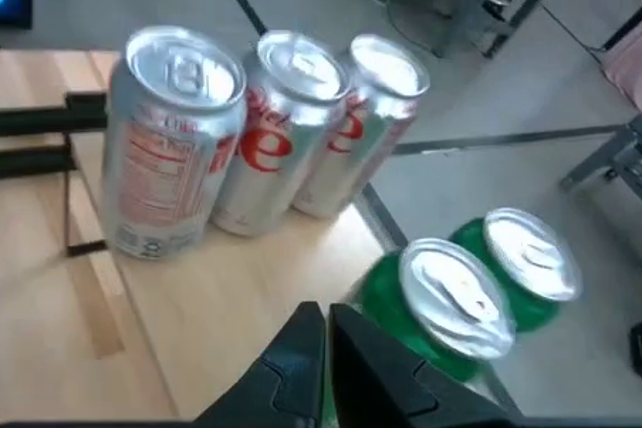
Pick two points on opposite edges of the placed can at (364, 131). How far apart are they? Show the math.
Physical span ~ 12.0 cm
Edge pixels: (340, 210), (392, 43)
Span in the image = sqrt((392 - 340)**2 + (210 - 43)**2) = 175 px
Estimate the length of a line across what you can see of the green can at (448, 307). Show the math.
Physical span ~ 6.1 cm
Edge pixels: (382, 259), (507, 351)
Span in the image = sqrt((507 - 382)**2 + (351 - 259)**2) = 155 px
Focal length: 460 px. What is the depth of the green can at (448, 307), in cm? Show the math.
Depth = focal length * physical span / span in the image = 460 * 6.1 / 155 = 18.1 cm
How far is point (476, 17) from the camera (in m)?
2.913
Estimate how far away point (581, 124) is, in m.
3.105
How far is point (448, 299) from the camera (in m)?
0.186
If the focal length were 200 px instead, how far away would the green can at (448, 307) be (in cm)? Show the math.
Depth = focal length * physical span / span in the image = 200 * 6.1 / 155 = 7.9 cm
